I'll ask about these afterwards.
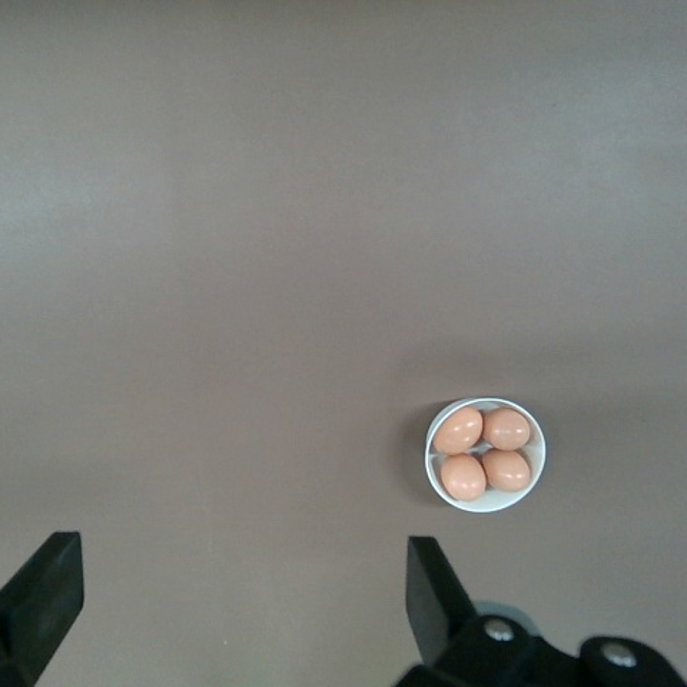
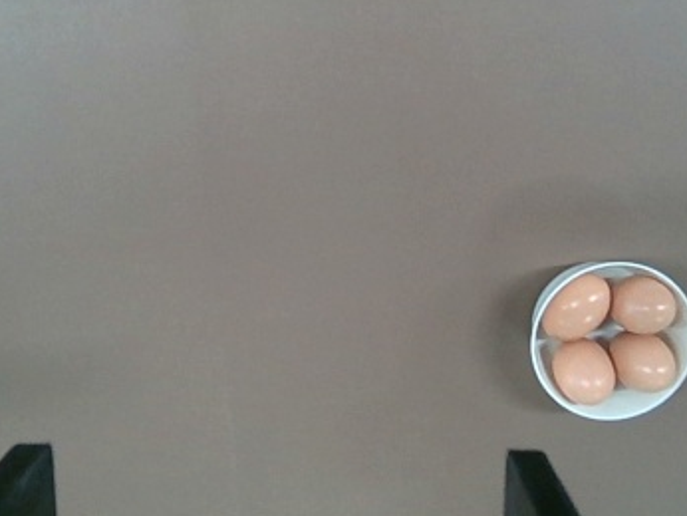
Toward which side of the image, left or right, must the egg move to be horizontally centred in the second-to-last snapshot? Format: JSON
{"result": "left"}

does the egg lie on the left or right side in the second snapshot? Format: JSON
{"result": "right"}

